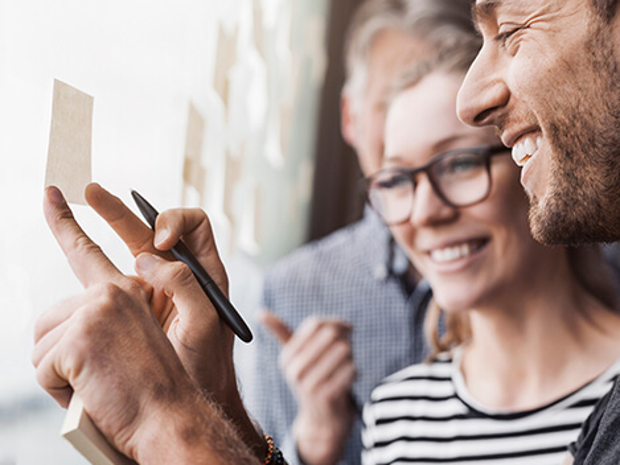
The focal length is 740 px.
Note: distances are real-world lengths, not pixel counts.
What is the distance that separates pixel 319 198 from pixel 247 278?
2.94 feet

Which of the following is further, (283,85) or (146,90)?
(283,85)

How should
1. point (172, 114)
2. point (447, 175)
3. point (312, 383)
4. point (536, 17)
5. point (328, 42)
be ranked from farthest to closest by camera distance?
point (328, 42), point (312, 383), point (447, 175), point (172, 114), point (536, 17)

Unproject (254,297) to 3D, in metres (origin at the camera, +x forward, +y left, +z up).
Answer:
(2.21, 0.17, -0.20)

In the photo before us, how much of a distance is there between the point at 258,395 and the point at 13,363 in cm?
142

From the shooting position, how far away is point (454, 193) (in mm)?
1331

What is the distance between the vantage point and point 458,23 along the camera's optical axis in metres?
1.83

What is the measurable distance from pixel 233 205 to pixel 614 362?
817mm

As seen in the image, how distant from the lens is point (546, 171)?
0.88 meters

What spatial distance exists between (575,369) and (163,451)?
87 centimetres

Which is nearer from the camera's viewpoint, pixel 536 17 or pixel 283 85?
pixel 536 17

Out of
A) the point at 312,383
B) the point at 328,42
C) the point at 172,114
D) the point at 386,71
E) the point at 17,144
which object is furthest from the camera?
the point at 328,42

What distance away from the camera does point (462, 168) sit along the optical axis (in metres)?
1.32

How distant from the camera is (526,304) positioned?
134cm

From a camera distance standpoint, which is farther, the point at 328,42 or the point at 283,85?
the point at 328,42

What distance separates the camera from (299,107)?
2471mm

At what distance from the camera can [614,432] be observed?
2.55ft

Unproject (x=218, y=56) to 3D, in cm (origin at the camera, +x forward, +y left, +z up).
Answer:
(128, 16, 31)

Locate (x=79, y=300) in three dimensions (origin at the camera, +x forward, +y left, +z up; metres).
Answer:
(0.68, 0.21, -0.06)

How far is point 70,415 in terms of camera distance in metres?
0.65

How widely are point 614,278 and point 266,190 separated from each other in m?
0.95

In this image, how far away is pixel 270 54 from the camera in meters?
1.92

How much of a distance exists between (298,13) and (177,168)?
1.32m
